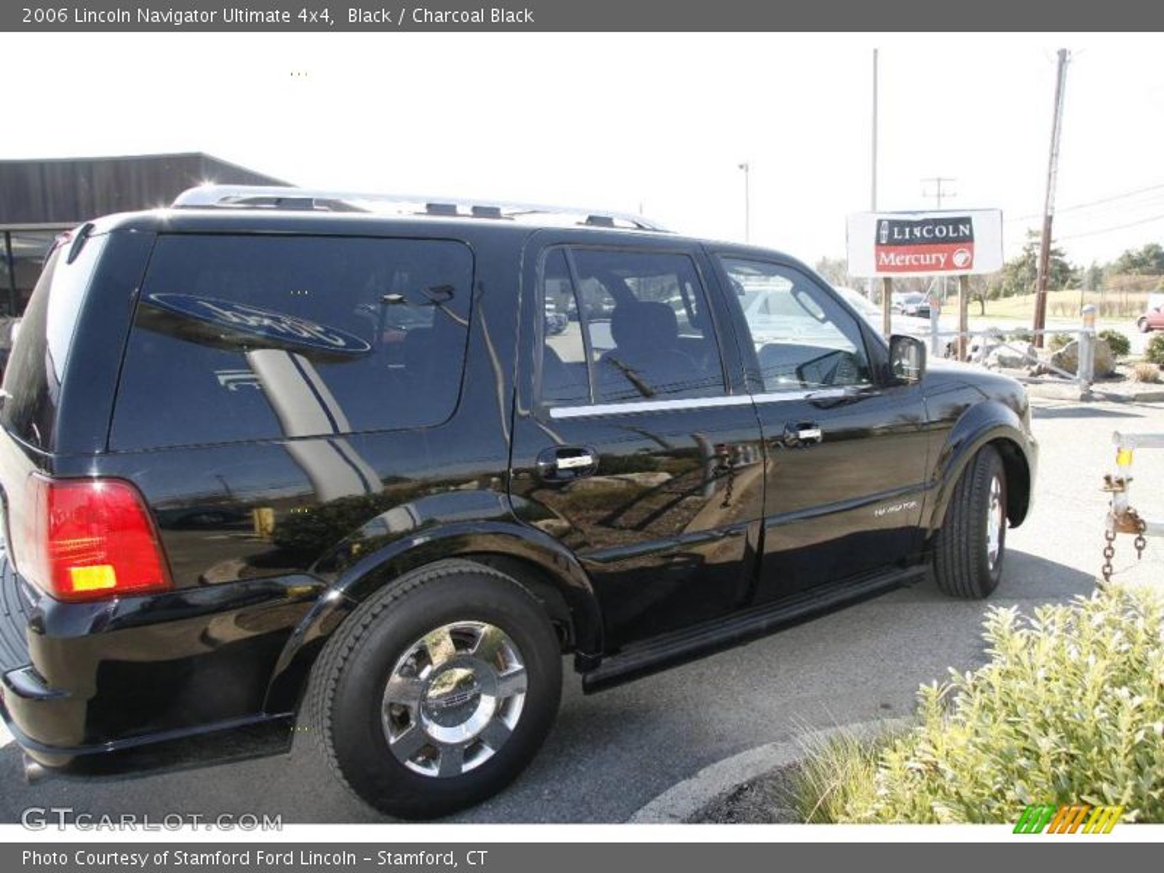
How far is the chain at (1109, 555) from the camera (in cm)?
395.0
